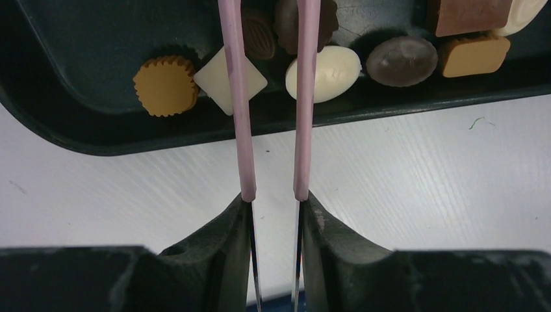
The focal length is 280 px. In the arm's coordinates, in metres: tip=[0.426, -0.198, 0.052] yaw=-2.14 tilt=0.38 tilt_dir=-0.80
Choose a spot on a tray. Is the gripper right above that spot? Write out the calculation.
Tray: pixel (77, 45)
Spot straight below the gripper: (271, 156)
Offset right in the image ≈ -0.095 m
Offset up in the image ≈ 0.071 m
Image right, in the arm's axes = (cos(yaw), sin(yaw)) = (cos(-2.14), sin(-2.14)) = (-0.539, -0.842)
Image up, in the arm's axes = (-sin(yaw), cos(yaw)) = (0.842, -0.539)
Move = offset right * image right + offset up * image up = -0.095 * (-0.539, -0.842) + 0.071 * (0.842, -0.539) = (0.111, 0.042) m
New position = tip + move = (0.426, -0.198) + (0.111, 0.042) = (0.537, -0.156) m
Distance to move = sqrt(0.111^2 + 0.042^2) = 0.119 m
Lined up (within 0.02 m)? 0.119 >= 0.02, so no
